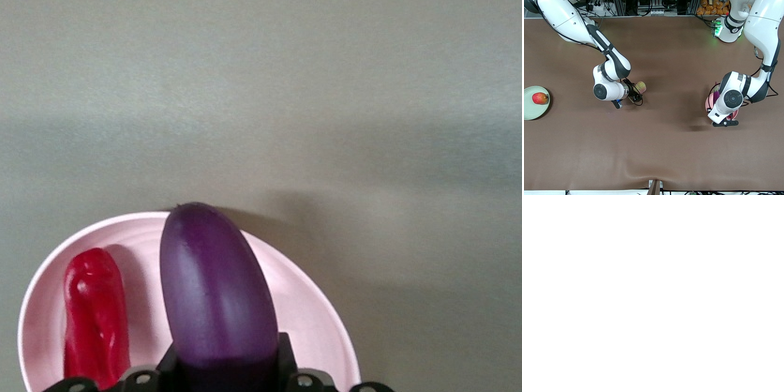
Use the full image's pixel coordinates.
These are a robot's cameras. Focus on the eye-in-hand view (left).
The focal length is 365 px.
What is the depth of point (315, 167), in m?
0.184
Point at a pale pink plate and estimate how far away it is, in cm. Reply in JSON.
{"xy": [318, 313], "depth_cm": 18.6}
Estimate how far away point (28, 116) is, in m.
0.206
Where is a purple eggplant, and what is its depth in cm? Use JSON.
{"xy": [215, 290], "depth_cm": 11.2}
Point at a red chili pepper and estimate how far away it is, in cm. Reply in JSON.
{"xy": [95, 318], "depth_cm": 19.3}
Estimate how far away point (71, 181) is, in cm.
21.1
